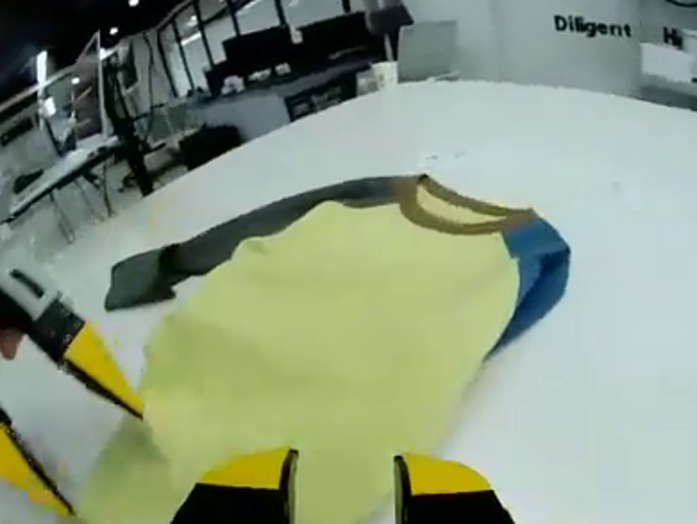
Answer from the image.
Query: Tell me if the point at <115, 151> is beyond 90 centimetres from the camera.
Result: no
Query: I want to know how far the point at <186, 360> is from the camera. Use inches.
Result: 8.9 inches
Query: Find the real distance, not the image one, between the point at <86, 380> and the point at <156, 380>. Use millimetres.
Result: 85 millimetres
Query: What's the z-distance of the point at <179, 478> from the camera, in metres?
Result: 0.163 metres
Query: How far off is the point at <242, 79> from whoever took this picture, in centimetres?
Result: 244.3 centimetres
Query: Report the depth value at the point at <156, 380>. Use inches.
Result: 8.6 inches
